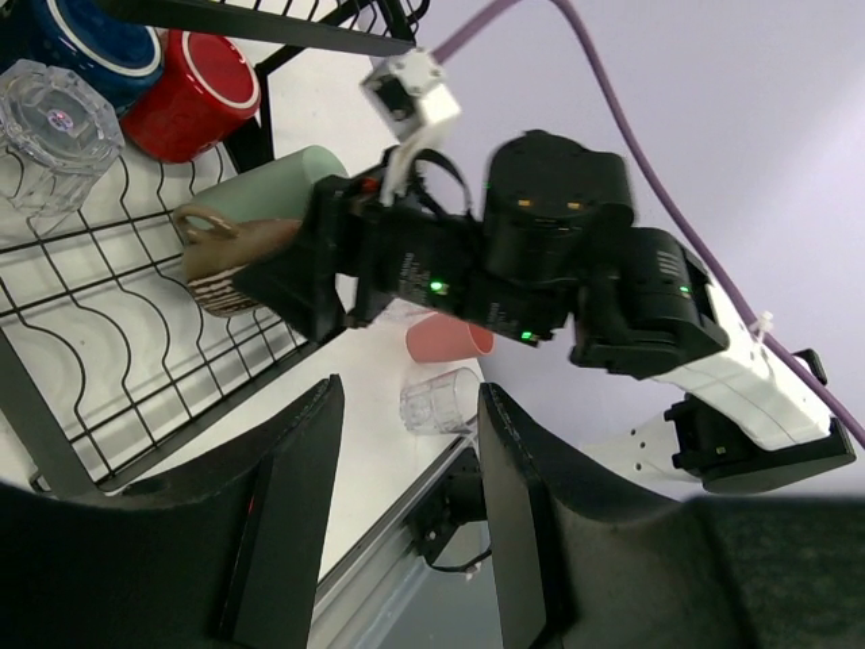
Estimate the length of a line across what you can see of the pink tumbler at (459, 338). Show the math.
Physical size: about 12.2 cm
Edge pixels: (406, 338), (493, 338)
Apparent size = 493 - 406 = 87 px
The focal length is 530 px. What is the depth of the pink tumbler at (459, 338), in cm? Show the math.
Depth = focal length * physical size / apparent size = 530 * 12.2 / 87 = 74.3 cm
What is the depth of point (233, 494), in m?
0.072
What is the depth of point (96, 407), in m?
0.373
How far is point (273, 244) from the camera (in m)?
0.351
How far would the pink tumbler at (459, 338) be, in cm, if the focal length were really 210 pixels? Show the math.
Depth = focal length * physical size / apparent size = 210 * 12.2 / 87 = 29.4 cm
